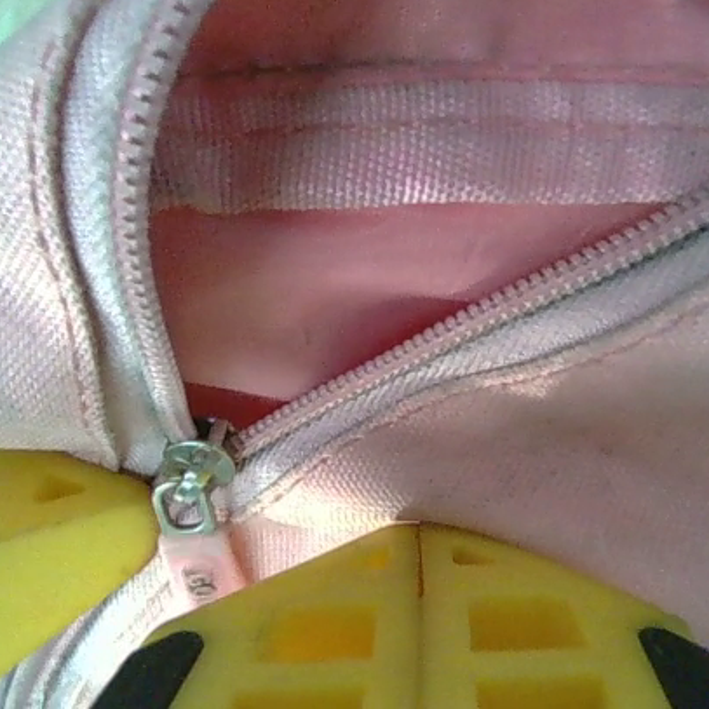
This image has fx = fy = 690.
- am i left of the metal zip slider at (194, 544)
Write 1 for yes and 0 for no.
- 0
- Camera view: the bag at (530, 202) left or right of the gripper?
- Easy: right.
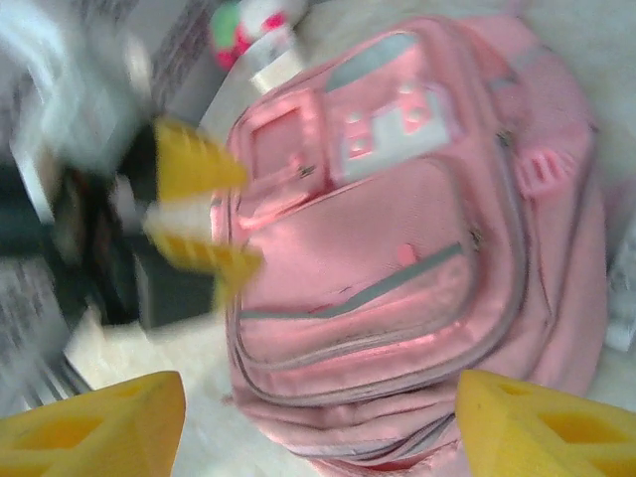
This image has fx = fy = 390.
- am i left of the bag at (420, 208)
Write 1 for yes and 0 for no.
- 1
